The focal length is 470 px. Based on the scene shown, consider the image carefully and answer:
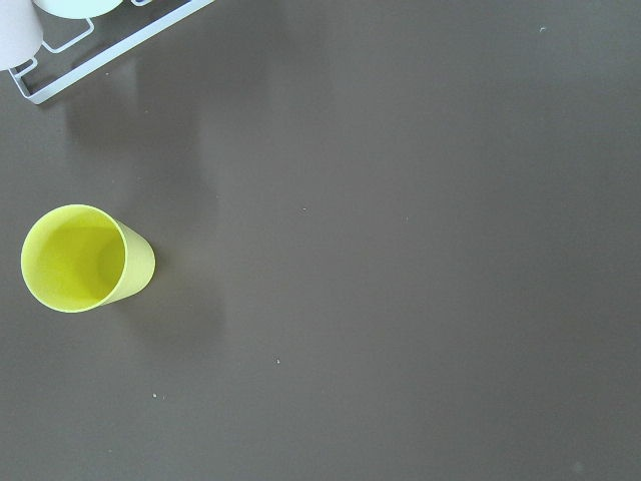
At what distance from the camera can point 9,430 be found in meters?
0.389

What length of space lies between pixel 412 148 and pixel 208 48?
0.204 meters

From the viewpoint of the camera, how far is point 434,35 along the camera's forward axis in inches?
16.49

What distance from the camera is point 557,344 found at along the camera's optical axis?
39.2 cm

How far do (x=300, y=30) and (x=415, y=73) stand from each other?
0.110m

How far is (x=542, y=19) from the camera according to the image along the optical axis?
419 millimetres

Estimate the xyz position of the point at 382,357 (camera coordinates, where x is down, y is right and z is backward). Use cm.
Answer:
(9.6, 5.1, -39.2)

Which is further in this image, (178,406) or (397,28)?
(397,28)

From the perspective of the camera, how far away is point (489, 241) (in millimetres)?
401

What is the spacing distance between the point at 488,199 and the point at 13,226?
16.31 inches

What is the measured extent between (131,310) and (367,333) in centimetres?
20.1

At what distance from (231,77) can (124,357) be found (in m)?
0.260

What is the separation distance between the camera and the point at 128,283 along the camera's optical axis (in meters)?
0.341

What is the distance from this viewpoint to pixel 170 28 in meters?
0.422

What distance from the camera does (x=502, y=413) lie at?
1.270 feet

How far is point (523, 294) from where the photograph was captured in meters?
0.396

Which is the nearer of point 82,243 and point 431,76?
point 82,243

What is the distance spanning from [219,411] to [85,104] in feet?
0.964

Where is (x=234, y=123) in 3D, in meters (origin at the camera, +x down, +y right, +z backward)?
(-0.106, -0.076, -0.413)

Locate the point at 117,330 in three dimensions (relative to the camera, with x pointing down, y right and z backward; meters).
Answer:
(0.074, -0.173, -0.396)

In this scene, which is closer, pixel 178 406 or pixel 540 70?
pixel 178 406
